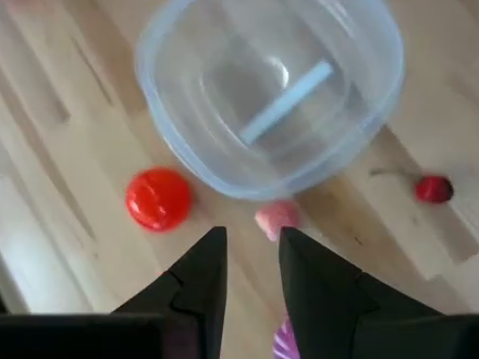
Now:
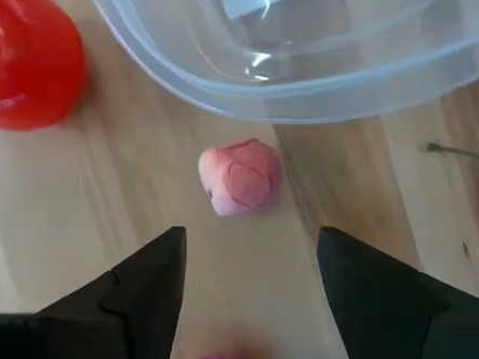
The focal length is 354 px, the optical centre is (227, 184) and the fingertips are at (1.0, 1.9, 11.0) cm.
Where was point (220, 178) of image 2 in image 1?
[267, 224]
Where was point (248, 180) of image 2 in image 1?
[280, 220]
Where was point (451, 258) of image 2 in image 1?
[408, 228]
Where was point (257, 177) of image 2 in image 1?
[284, 217]
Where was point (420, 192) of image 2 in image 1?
[378, 197]
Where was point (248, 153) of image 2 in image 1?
[277, 207]
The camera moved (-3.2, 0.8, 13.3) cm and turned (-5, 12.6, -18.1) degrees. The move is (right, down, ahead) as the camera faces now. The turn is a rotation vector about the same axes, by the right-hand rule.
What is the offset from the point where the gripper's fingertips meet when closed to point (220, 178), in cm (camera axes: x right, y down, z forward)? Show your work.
Match in image 1: (267, 224)
Lens distortion: small
With the camera's turn undone = (267, 224) rotated by (5, -12.6, 18.1) degrees = (181, 192)
Shift in x = 181 - 220 = -39 px
Pixels from centre = 181 - 227 = -46 px
Depth = (focal length * move right - pixels from centre * move ahead) / shift = (354 * (-3.2) - (-46) * 13.3) / (-39) = (-1132.8 - (-611.8)) / (-39) = -521 / (-39) = 13.4 cm
Right of the camera = (x - centre x) * depth / focal length = (220 - 227) * 13.4 / 354 = -0.3 cm
Down from the camera = (y - centre y) * depth / focal length = (178 - 184) * 13.4 / 354 = -0.2 cm
Offset = (right, down, depth) - fingertips = (-0.3, -0.2, 13.4) - (1.0, 1.9, 11.0) = (-1.3, -2.1, 2.4) cm
Is that point where the fingertips would close? no
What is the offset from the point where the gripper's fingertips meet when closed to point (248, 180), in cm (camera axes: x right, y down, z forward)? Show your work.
Match in image 1: (280, 220)
Lens distortion: small
With the camera's turn undone = (280, 220) rotated by (5, -12.6, 18.1) degrees = (194, 192)
Shift in x = 194 - 248 = -54 px
Pixels from centre = 194 - 227 = -33 px
Depth = (focal length * move right - pixels from centre * move ahead) / shift = (354 * (-3.2) - (-33) * 13.3) / (-54) = (-1132.8 - (-438.9)) / (-54) = -693.9 / (-54) = 12.8 cm
Right of the camera = (x - centre x) * depth / focal length = (248 - 227) * 12.8 / 354 = 0.8 cm
Down from the camera = (y - centre y) * depth / focal length = (180 - 184) * 12.8 / 354 = -0.1 cm
Offset = (right, down, depth) - fingertips = (0.8, -0.1, 12.8) - (1.0, 1.9, 11.0) = (-0.2, -2.0, 1.8) cm
Is that point where the fingertips would close? no
